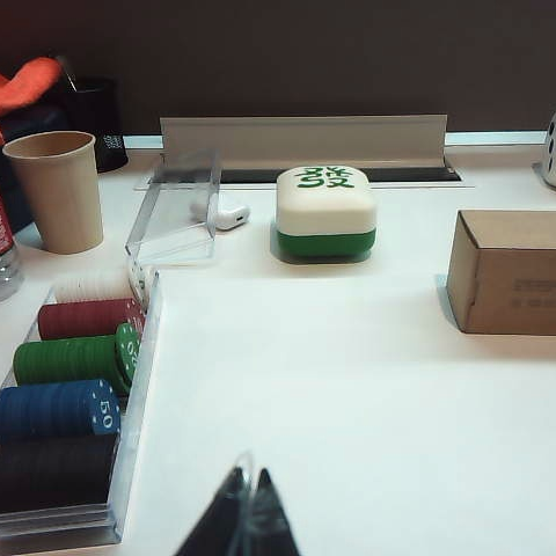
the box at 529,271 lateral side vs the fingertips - right
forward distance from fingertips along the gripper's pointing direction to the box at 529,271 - 24.1 cm
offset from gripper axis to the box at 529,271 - 15.7 cm right, then 8.3 cm down
